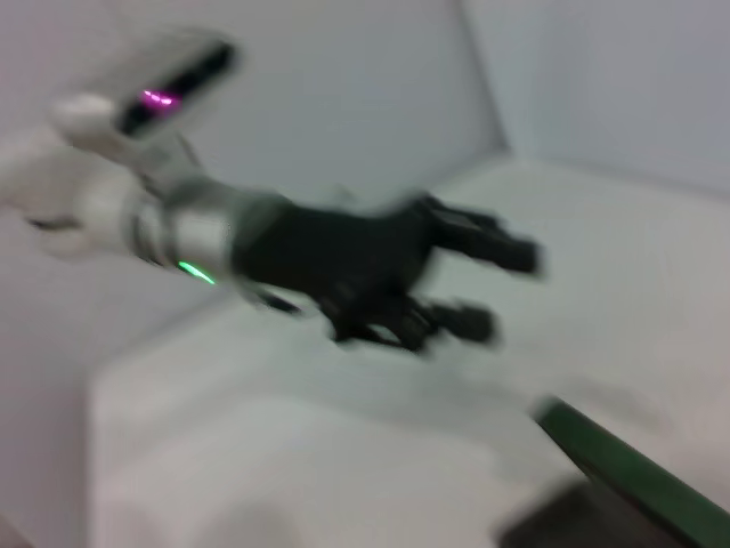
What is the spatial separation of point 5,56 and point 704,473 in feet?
2.28

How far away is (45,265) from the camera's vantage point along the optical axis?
0.76 m

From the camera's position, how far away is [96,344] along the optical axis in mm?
812

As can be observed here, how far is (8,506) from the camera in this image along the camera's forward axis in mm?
823

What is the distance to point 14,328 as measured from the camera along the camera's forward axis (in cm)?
77.1

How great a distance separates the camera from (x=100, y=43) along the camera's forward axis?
2.332 feet

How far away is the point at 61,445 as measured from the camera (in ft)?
2.77

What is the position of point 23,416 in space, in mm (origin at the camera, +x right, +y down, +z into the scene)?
(-405, 163, 809)

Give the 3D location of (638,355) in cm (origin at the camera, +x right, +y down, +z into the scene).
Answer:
(17.5, 5.3, 46.0)

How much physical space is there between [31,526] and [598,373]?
2.396 ft

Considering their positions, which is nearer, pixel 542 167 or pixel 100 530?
pixel 100 530

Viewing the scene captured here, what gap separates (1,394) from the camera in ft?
2.57

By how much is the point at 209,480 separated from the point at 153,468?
0.07m

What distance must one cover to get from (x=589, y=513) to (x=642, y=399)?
3.78 inches

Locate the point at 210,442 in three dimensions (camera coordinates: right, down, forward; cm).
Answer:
(-13.3, 13.7, 57.0)

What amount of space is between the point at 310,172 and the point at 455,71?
9.03 inches

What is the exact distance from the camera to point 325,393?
1.845 ft

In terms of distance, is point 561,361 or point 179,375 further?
point 179,375

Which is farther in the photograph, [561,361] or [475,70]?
[475,70]

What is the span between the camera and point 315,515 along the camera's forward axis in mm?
438

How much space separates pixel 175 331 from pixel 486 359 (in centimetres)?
43.8
